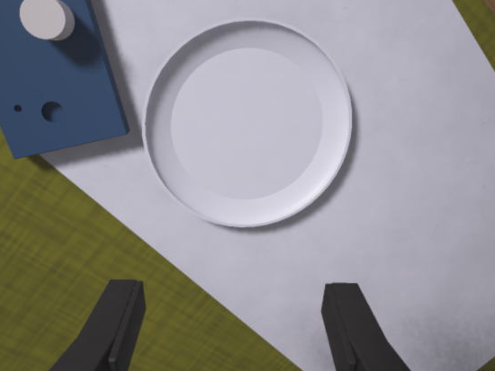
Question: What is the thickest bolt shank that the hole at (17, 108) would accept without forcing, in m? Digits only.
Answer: 0.004

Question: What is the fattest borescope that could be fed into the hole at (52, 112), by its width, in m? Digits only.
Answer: 0.013

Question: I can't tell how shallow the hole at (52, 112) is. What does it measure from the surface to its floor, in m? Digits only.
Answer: 0.005

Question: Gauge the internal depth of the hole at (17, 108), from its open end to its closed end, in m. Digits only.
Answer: 0.003

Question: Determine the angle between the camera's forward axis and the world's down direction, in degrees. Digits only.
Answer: 22

